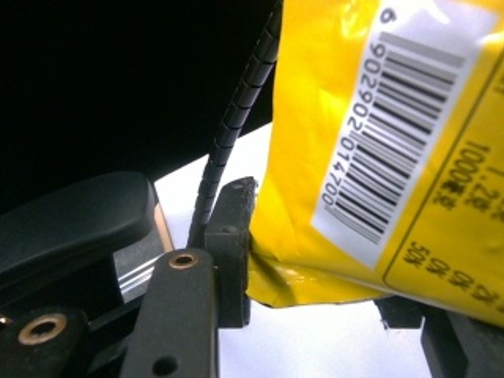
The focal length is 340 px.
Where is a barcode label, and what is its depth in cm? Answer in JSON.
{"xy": [411, 74], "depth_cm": 4.9}
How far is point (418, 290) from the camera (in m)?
0.061
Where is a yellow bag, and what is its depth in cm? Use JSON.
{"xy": [435, 200], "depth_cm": 5.2}
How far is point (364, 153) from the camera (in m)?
0.057
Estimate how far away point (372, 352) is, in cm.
19.8
